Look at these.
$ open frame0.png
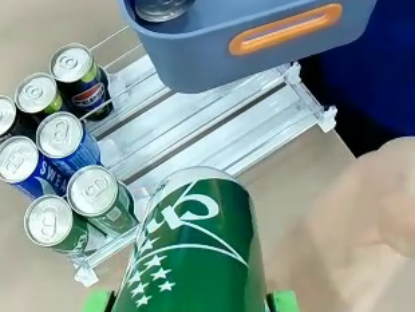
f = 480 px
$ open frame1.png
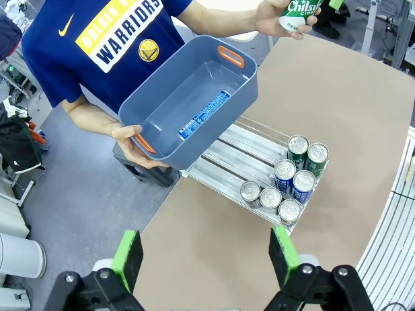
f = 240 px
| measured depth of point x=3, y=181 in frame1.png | 2176 mm. |
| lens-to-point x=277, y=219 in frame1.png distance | 624 mm. |
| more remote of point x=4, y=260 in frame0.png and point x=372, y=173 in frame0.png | Point x=4, y=260 in frame0.png. |
